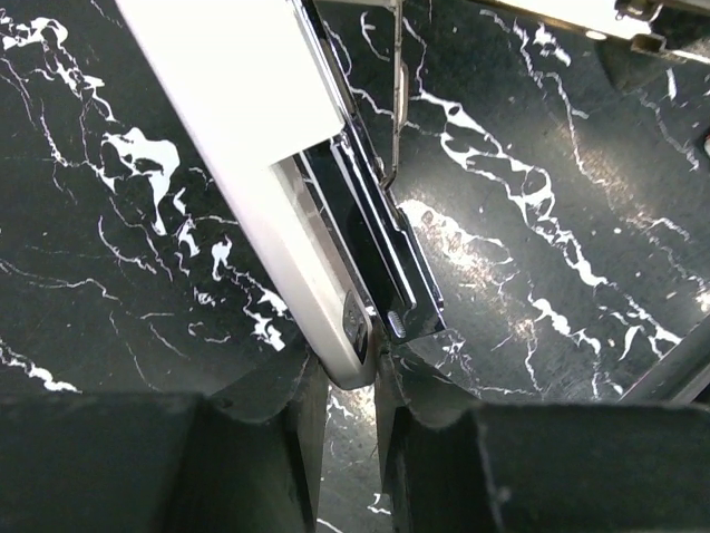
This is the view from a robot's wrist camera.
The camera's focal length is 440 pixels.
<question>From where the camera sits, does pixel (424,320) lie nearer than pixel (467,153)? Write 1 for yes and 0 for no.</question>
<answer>1</answer>
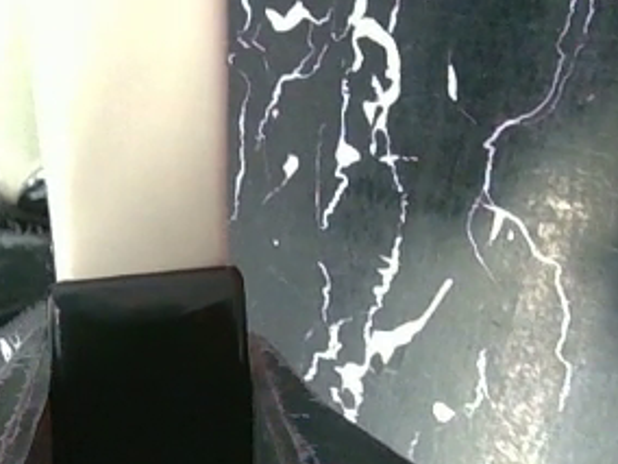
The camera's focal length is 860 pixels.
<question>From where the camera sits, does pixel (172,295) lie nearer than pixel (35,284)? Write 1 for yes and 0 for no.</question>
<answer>1</answer>
